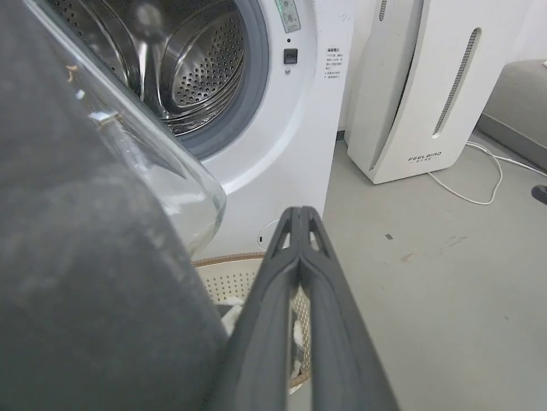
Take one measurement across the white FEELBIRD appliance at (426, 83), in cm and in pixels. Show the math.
True size ≈ 42.3 cm
Edge pixels: (359, 64), (486, 101)
Apparent size = sqrt((486 - 359)^2 + (101 - 64)^2) = 132 px
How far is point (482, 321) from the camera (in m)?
0.631
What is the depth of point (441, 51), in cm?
68.9
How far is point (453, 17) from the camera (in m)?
0.640
